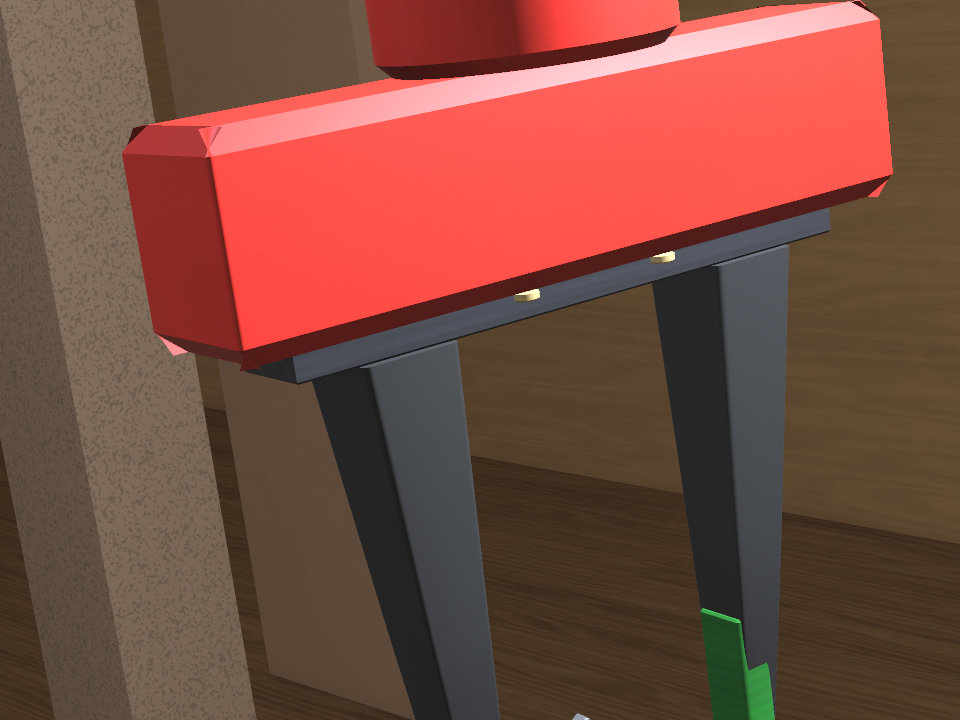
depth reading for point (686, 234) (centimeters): 37.3
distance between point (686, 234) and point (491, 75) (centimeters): 5.5
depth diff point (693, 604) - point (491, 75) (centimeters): 268.0
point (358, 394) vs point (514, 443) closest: point (358, 394)
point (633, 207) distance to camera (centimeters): 36.3
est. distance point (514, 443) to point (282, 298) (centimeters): 362.9
